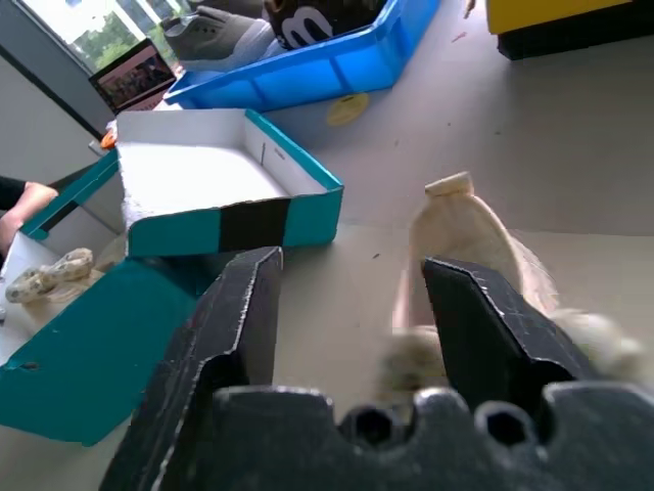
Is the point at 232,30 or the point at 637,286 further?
the point at 232,30

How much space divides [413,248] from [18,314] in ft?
1.143

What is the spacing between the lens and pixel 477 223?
165mm

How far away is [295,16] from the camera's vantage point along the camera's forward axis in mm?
423

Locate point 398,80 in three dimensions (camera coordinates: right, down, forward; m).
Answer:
(0.070, -0.149, 0.367)

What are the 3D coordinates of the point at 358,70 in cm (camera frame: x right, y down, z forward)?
(3.3, -15.8, 36.6)

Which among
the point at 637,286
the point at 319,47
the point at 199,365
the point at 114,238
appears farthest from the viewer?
the point at 114,238

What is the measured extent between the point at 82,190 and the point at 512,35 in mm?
467

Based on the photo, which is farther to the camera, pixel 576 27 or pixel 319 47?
pixel 319 47

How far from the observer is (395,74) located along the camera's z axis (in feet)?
1.196

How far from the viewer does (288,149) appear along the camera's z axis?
0.347 meters

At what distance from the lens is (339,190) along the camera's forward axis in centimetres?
25.8

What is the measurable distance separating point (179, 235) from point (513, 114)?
0.225 metres

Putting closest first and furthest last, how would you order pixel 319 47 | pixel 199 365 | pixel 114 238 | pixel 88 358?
1. pixel 199 365
2. pixel 88 358
3. pixel 319 47
4. pixel 114 238

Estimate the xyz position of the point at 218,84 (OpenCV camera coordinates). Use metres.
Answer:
(-0.121, -0.187, 0.470)

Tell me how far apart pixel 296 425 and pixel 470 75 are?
1.062ft

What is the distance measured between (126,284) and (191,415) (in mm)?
202

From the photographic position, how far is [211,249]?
25.1 centimetres

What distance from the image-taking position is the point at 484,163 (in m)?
0.248

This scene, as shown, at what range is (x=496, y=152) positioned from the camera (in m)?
0.249

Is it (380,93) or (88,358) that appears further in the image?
(380,93)

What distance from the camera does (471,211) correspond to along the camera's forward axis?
0.166 m

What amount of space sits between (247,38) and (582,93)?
0.366 meters
